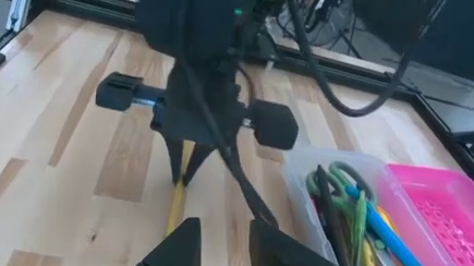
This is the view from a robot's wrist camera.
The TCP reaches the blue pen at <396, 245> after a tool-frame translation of 7.5 inches right, 5.3 inches down and 8.1 inches forward.
